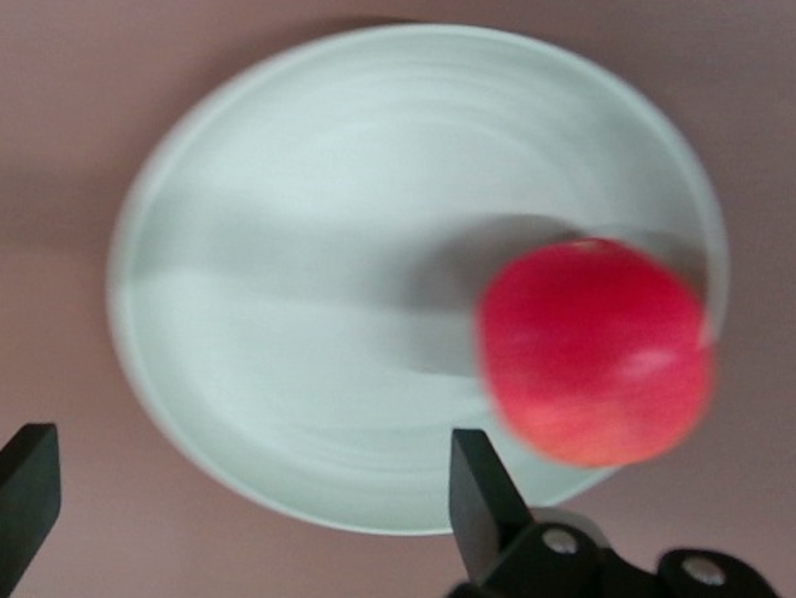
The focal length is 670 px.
**Question:** Looking at this photo, what's the depth of the round red pomegranate seen at 597,354? (in inches) No need to be exact.
**Answer:** 8 inches

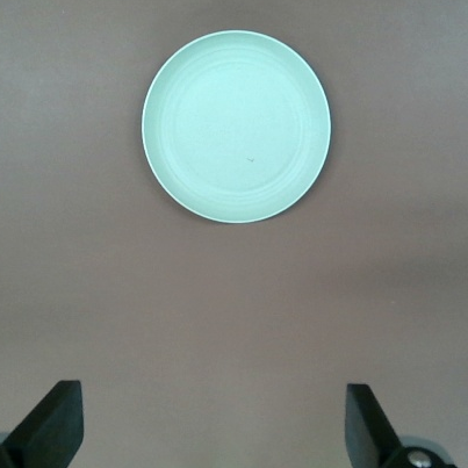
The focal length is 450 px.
**Question:** Looking at this photo, what's the depth of the pale green plate seen at 236,117? (in inches) No need to be exact.
**Answer:** 22 inches

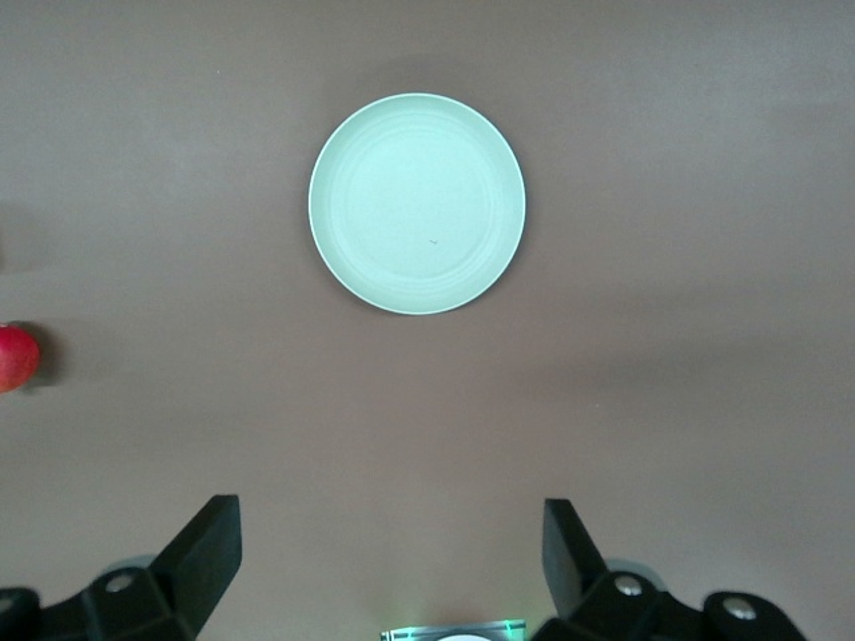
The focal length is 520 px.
**Question:** Looking at this photo, what's the depth of the pale green plate seen at 417,192? (in inches) No need to be exact.
**Answer:** 22 inches

